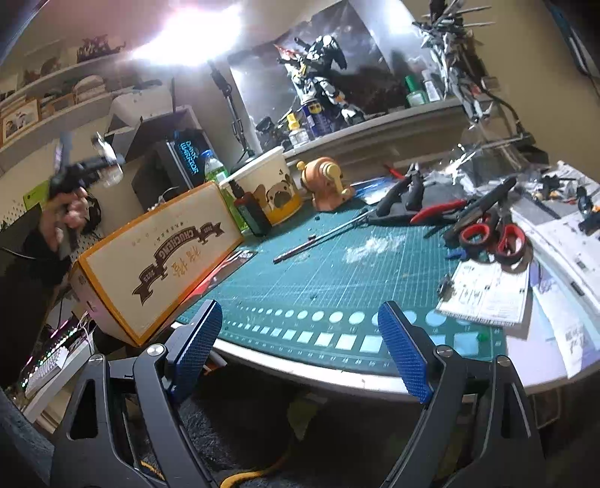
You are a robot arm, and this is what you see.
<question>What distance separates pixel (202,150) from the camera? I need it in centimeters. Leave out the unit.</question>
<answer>74.5</answer>
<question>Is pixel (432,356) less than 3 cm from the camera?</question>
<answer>Nope.</answer>
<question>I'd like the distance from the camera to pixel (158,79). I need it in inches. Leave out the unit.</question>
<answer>25.9</answer>
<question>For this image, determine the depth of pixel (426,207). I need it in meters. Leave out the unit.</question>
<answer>0.269</answer>
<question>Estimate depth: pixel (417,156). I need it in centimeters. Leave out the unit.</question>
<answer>47.0</answer>
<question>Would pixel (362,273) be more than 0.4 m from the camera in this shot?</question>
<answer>Nope.</answer>
